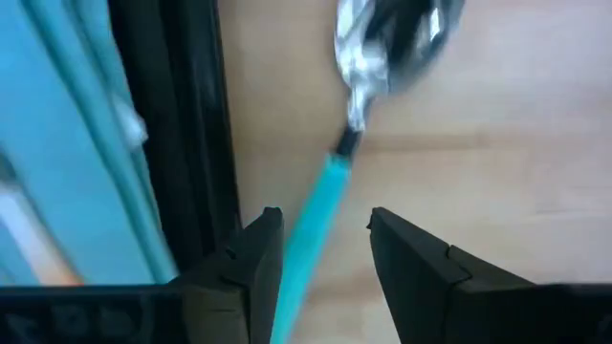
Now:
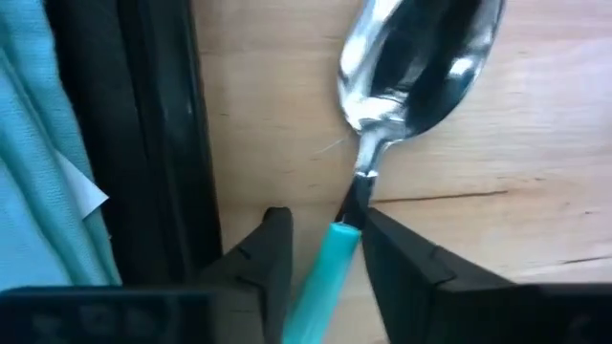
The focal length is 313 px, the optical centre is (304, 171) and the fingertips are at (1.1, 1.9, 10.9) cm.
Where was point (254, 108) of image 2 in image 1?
[266, 64]
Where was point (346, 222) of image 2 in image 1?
[339, 160]
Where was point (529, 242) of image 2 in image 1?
[499, 191]
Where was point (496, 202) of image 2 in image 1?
[468, 153]
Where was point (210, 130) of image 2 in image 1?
[228, 84]
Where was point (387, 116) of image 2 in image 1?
[373, 74]
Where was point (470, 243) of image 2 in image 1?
[446, 188]
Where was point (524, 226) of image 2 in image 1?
[493, 176]
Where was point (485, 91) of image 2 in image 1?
[458, 52]
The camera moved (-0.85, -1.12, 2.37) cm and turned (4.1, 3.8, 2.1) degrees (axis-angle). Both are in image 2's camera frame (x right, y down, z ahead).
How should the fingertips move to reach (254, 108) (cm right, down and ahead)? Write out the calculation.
In image 1: (266, 64)
Lens distortion: small
Without the rotation = (266, 64) rotated by (-4.1, -3.8, -2.1) degrees = (242, 89)
Disparity in y = 89 - 108 = -19 px
Pixels from centre = 89 - 171 = -82 px
Depth = (focal length * move down - pixels from centre * move ahead) / disparity = (313 * (-1.12) - (-82) * 2.37) / (-19) = (-350.56 - (-194.34)) / (-19) = -156.22 / (-19) = 8.2 cm
Right of the camera = (x - centre x) * depth / focal length = (254 - 304) * 8.2 / 313 = -1.3 cm
Down from the camera = (y - centre y) * depth / focal length = (108 - 171) * 8.2 / 313 = -1.7 cm
From the fingertips = (right, down, depth) - fingertips = (-1.3, -1.7, 8.2) - (1.1, 1.9, 10.9) = (-2.4, -3.6, -2.7) cm
Between the fingers? no
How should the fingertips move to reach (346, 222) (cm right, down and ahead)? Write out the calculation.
In image 1: (339, 160)
Lens distortion: small
Without the rotation = (339, 160) rotated by (-4.1, -3.8, -2.1) degrees = (318, 182)
Disparity in y = 182 - 222 = -40 px
Pixels from centre = 182 - 171 = 11 px
Depth = (focal length * move down - pixels from centre * move ahead) / disparity = (313 * (-1.12) - 11 * 2.37) / (-40) = (-350.56 - 26.07) / (-40) = -376.63 / (-40) = 9.4 cm
Right of the camera = (x - centre x) * depth / focal length = (346 - 304) * 9.4 / 313 = 1.3 cm
Down from the camera = (y - centre y) * depth / focal length = (222 - 171) * 9.4 / 313 = 1.5 cm
From the fingertips = (right, down, depth) - fingertips = (1.3, 1.5, 9.4) - (1.1, 1.9, 10.9) = (0.2, -0.4, -1.5) cm
Between the fingers? yes
